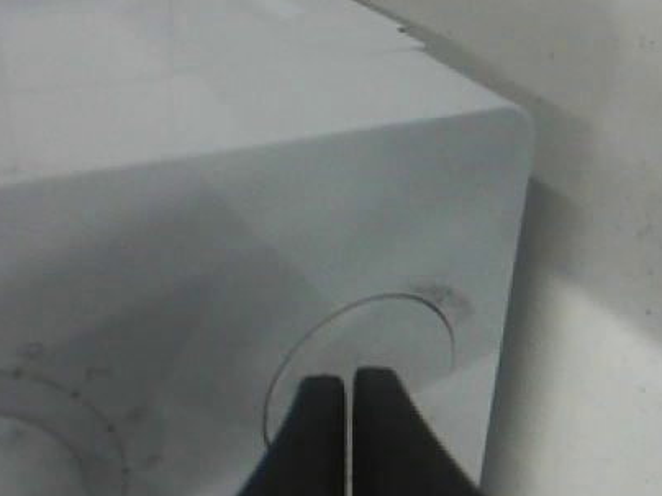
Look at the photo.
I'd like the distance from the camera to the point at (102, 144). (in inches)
4.1in
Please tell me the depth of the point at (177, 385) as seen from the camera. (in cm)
10.8cm
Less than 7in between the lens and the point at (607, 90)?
Yep
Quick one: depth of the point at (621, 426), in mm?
139mm
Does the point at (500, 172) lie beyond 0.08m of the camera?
Yep
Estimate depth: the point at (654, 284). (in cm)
12.8cm
